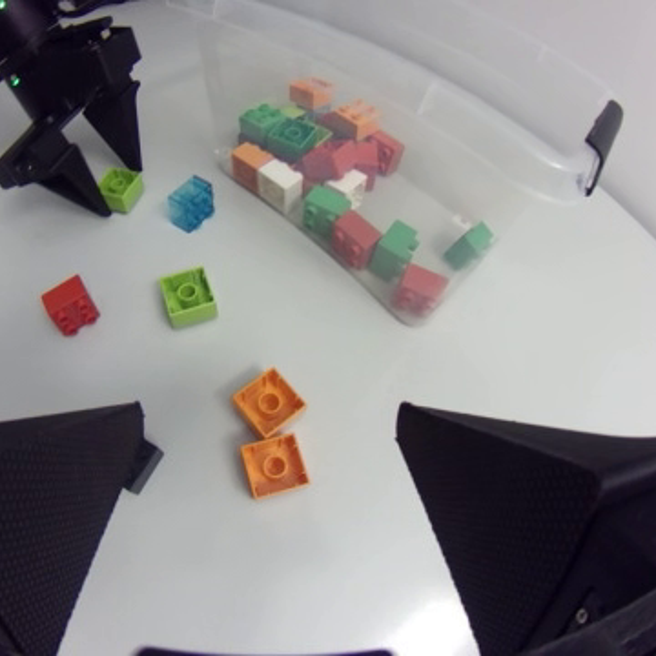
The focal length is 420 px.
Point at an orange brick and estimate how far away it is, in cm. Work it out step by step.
Pixel: (274, 461)
Endpoints: (247, 473), (301, 456)
Span in pixels = sqrt((301 - 247)^2 + (473 - 456)^2) = 57 px
Actual span ≈ 3.2 cm
Distance = focal length * actual span / span in pixels = 420 * 3.2 / 57 = 23.6 cm
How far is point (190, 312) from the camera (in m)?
0.26
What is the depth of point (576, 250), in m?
0.35
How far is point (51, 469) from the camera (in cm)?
6.0
